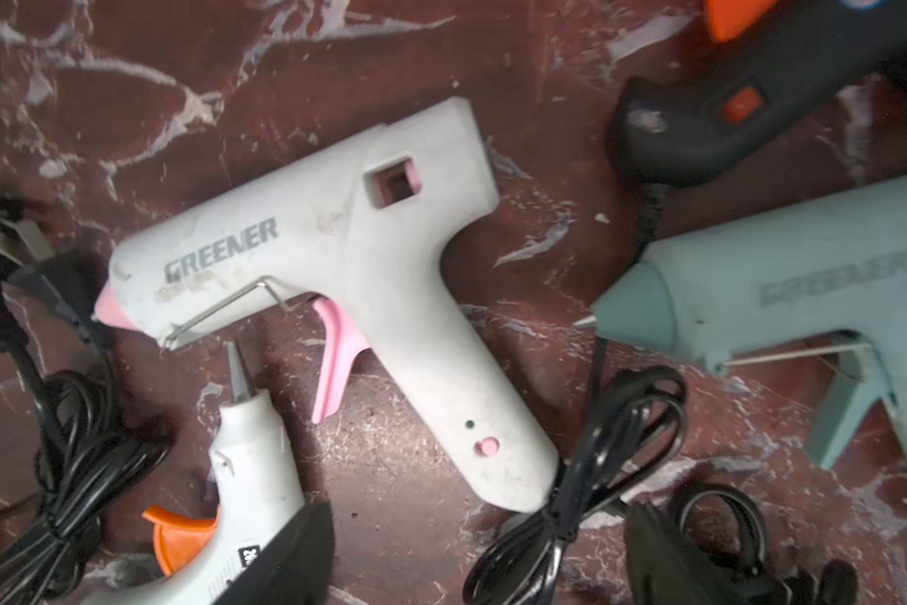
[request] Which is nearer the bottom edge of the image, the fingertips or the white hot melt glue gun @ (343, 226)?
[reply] the fingertips
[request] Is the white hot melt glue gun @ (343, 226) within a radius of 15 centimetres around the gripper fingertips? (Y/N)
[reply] Y
